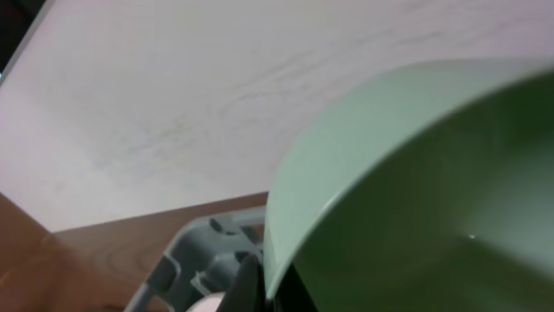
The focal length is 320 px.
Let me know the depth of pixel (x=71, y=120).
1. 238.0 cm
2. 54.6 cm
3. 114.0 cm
2.

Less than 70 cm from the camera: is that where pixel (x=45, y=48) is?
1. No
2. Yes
2.

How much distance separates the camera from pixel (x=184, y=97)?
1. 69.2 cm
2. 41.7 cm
2.

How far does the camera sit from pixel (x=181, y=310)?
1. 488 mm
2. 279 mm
2.

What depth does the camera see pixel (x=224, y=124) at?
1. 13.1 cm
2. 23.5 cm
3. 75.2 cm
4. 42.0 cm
4.

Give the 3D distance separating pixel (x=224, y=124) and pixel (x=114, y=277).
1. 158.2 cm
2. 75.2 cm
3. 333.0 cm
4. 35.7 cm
4.

